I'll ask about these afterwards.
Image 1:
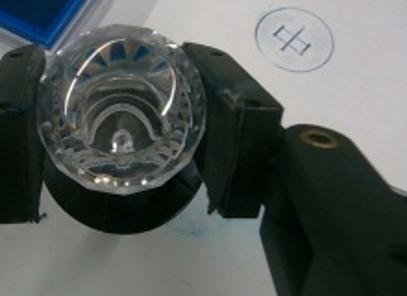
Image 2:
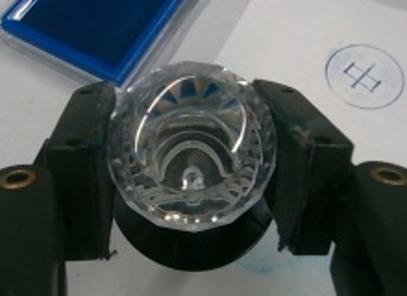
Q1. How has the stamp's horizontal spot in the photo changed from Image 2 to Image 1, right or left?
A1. left

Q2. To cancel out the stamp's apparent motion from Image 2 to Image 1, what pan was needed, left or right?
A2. left

